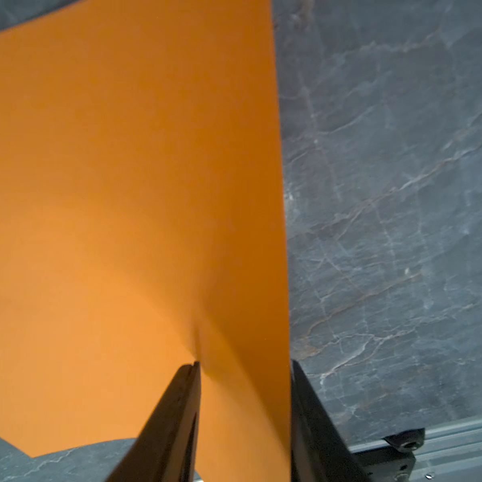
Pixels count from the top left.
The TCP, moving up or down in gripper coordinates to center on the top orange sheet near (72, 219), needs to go 5.1 cm up.
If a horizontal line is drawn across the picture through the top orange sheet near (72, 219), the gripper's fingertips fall below it.
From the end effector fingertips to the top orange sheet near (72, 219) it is 7.8 cm.
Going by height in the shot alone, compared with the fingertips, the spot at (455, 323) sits higher.
